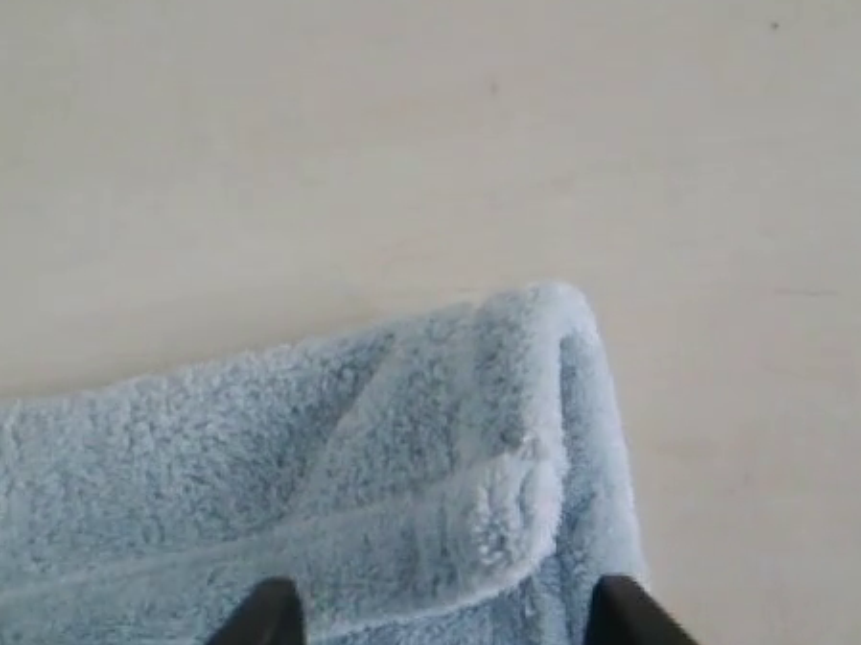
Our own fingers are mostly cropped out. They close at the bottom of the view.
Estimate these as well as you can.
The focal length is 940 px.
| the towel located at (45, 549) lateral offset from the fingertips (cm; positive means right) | -8.3 |
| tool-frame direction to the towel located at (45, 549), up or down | down |
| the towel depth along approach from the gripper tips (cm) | 7.3 |
